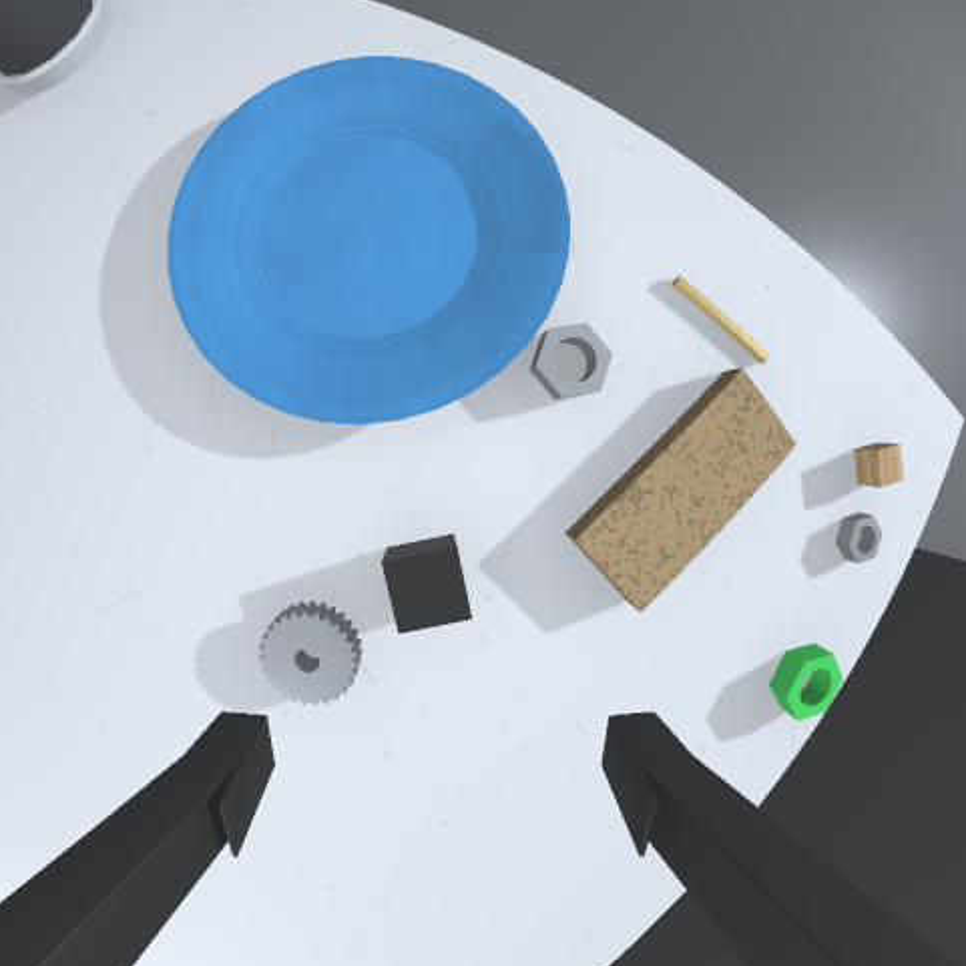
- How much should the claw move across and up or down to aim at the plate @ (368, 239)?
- 3 cm to the left, then 15 cm up
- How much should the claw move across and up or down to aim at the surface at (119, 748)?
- 19 cm to the left, then 13 cm down
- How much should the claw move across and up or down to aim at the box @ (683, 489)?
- 12 cm to the right, then 3 cm up
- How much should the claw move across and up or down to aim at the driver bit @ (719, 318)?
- 14 cm to the right, then 12 cm up
